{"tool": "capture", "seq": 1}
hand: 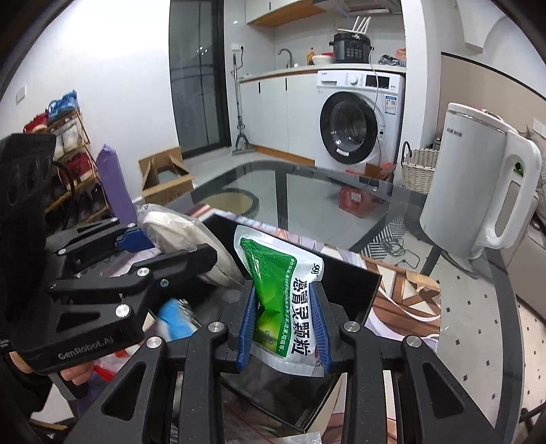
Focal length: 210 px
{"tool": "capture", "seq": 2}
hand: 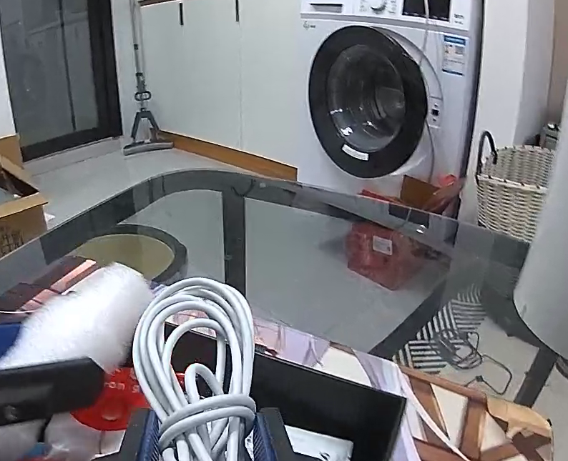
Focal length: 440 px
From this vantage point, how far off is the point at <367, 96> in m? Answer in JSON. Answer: {"value_m": 1.458}
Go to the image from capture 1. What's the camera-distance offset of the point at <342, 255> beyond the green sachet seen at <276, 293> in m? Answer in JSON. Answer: {"value_m": 0.148}
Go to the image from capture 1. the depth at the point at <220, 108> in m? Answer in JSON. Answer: {"value_m": 1.959}
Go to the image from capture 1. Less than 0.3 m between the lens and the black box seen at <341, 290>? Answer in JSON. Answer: {"value": true}
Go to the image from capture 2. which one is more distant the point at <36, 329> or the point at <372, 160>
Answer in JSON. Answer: {"value": "point at <372, 160>"}
